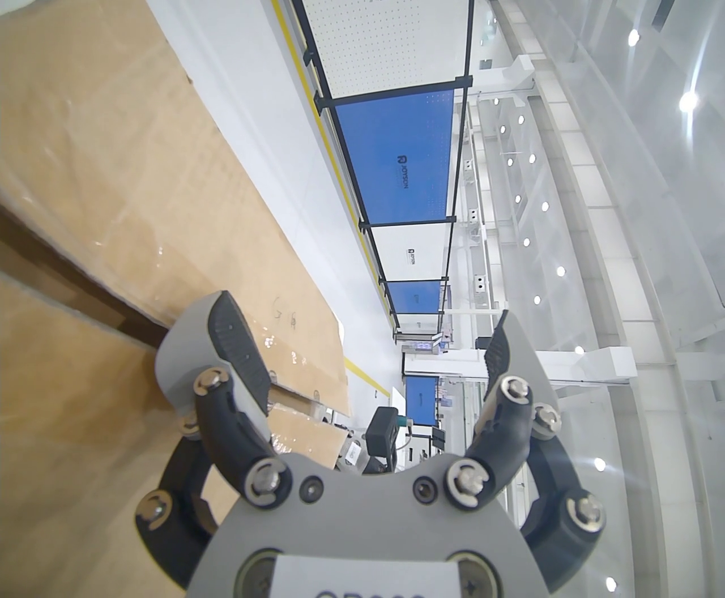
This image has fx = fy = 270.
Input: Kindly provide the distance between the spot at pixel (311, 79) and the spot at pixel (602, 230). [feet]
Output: 18.7 feet.
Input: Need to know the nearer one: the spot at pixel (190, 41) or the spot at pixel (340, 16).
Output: The spot at pixel (190, 41).
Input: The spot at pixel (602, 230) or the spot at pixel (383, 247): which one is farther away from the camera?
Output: The spot at pixel (602, 230).
